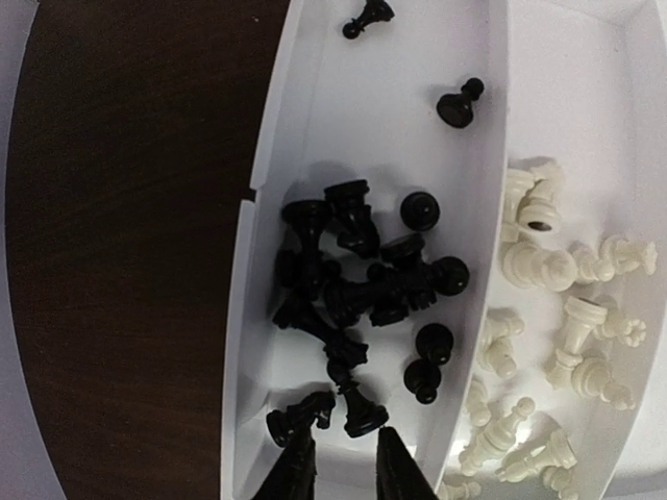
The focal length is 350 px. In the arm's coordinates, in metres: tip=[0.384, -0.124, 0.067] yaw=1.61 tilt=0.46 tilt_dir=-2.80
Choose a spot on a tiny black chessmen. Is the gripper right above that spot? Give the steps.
Tiny black chessmen: pixel (299, 416)
Where the gripper would land: (362, 389)
Error right in the image ≈ -0.027 m
Error up in the image ≈ -0.013 m
Image right, in the arm's axes = (cos(yaw), sin(yaw)) = (cos(1.61), sin(1.61)) = (-0.039, 0.999)
Image up, in the arm's axes = (-sin(yaw), cos(yaw)) = (-0.999, -0.039)
Move = error right × image right + error up × image up = -0.027 × (-0.039, 0.999) + (-0.013) × (-0.999, -0.039) = (0.014, -0.026) m
Goal = tip + move = (0.384, -0.124) + (0.014, -0.026) = (0.398, -0.150) m
Length of the move = √(0.014² + (-0.026)²) = 0.030 m
Lined up (within 0.02 m)? 0.030 ≥ 0.02, so no
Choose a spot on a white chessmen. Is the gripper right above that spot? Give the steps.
White chessmen: pixel (557, 453)
Where the gripper would land: (362, 389)
Error right in the image ≈ 0.089 m
Error up in the image ≈ -0.032 m
Image right, in the arm's axes = (cos(yaw), sin(yaw)) = (cos(1.61), sin(1.61)) = (-0.039, 0.999)
Image up, in the arm's axes = (-sin(yaw), cos(yaw)) = (-0.999, -0.039)
Move = error right × image right + error up × image up = 0.089 × (-0.039, 0.999) + (-0.032) × (-0.999, -0.039) = (0.028, 0.090) m
Goal = tip + move = (0.384, -0.124) + (0.028, 0.090) = (0.412, -0.034) m
Length of the move = √(0.028² + 0.090²) = 0.094 m
Lined up (within 0.02 m)? 0.094 ≥ 0.02, so no
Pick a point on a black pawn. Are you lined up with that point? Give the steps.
Black pawn: pixel (454, 106)
Where the gripper would land: (362, 389)
Error right in the image ≈ 0.036 m
Error up in the image ≈ 0.114 m
Image right, in the arm's axes = (cos(yaw), sin(yaw)) = (cos(1.61), sin(1.61)) = (-0.039, 0.999)
Image up, in the arm's axes = (-sin(yaw), cos(yaw)) = (-0.999, -0.039)
Move = error right × image right + error up × image up = 0.036 × (-0.039, 0.999) + 0.114 × (-0.999, -0.039) = (-0.115, 0.032) m
Goal = tip + move = (0.384, -0.124) + (-0.115, 0.032) = (0.269, -0.092) m
Length of the move = √((-0.115)² + 0.032²) = 0.119 m
Lined up (within 0.02 m)? 0.119 ≥ 0.02, so no
